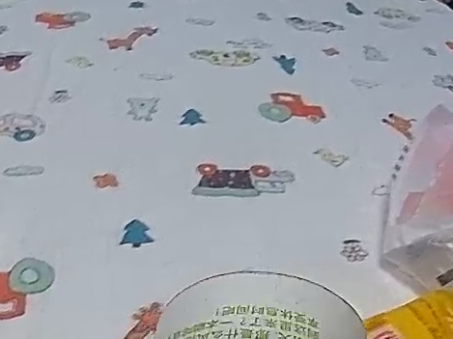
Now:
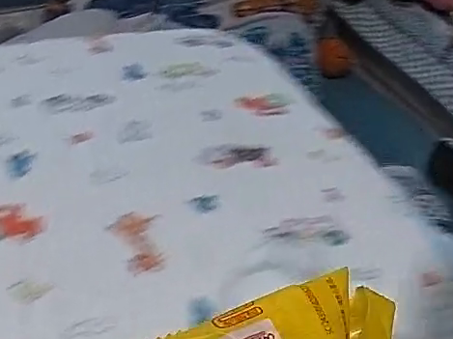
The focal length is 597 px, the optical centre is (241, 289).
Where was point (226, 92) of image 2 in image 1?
[435, 35]
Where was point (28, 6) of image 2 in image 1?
out of view
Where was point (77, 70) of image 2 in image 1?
[303, 0]
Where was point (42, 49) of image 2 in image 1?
out of view
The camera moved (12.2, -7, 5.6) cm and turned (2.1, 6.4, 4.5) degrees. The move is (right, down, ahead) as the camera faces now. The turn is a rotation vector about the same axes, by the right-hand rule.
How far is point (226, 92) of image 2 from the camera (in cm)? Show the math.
In image 1: (435, 35)
Lens distortion: too large to triangulate
Estimated depth ≈ 48.9 cm
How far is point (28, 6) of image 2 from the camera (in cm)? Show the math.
In image 1: out of view, so can't triangulate
Estimated depth ≈ 107.2 cm
